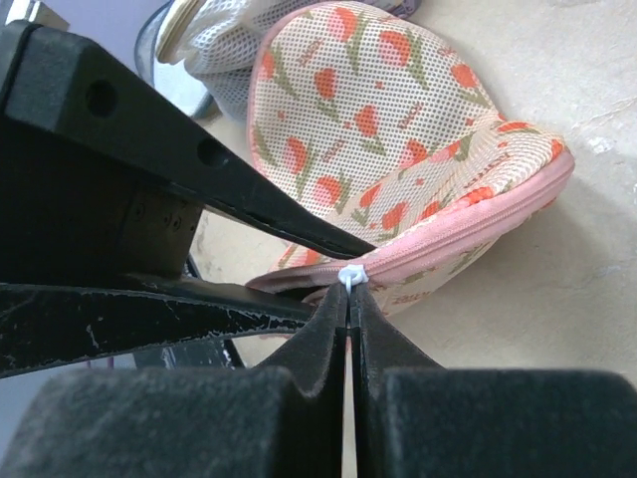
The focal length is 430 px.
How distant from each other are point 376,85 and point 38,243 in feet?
0.72

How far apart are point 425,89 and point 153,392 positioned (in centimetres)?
26.6

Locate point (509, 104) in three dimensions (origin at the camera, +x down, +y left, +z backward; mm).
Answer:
(-91, -129, -281)

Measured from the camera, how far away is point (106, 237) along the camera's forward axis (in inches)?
5.04

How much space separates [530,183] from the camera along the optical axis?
143 millimetres

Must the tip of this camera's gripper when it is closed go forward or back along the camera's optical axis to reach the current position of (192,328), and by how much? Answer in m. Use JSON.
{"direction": "back", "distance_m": 0.021}

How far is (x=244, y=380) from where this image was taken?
3.4cm

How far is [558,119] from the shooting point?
256 mm

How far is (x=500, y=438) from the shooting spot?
0.097ft

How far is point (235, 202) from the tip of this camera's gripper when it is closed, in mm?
49

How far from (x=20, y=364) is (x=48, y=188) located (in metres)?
0.04

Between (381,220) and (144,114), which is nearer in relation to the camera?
(144,114)

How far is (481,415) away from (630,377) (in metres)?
0.22

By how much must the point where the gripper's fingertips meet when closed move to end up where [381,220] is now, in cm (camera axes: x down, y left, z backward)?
(-2.9, -2.8, -11.2)

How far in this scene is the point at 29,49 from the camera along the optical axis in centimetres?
9.1

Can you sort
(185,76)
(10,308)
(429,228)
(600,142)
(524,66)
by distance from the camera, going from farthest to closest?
(185,76), (524,66), (600,142), (429,228), (10,308)

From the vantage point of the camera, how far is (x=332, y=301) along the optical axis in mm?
120

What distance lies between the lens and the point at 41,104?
0.09 m

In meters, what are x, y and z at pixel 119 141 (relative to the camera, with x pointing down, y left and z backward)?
(-0.022, 0.045, -0.102)

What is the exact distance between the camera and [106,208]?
124 millimetres

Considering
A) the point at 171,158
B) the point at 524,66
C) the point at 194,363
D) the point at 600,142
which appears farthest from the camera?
the point at 194,363

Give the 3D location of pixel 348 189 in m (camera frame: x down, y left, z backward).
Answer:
(-0.033, -0.021, -0.290)

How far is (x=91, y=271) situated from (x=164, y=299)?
2.1 cm

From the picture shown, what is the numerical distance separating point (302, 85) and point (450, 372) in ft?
0.92

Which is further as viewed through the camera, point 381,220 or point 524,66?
point 524,66

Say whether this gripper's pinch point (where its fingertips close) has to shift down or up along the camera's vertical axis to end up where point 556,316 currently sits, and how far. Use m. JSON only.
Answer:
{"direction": "down", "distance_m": 0.024}

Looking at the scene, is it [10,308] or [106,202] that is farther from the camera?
[106,202]
